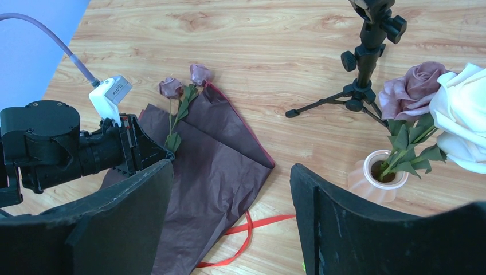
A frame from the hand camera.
### A scan reads the image's pixels row by row starting from the bottom. Which does it reach first, the vase or the cream rose located at (458, 102)?
the vase

### Would it be wrong to say the vase is in the right half of the picture?
no

### Using a camera frame where z increases straight out from the lens, is the z value of the vase smaller than that of the cream rose located at (458, 102)?
no

### To focus on the vase instead of the cream rose located at (458, 102), should a photographer set the lens nearer or farther?
farther

### In image coordinates where y increases downward, which object has the smaller y value: the vase or the cream rose located at (458, 102)?
the cream rose

### From the camera's view, which way would the vase have to be slid to move it away from the gripper, right or left?
right

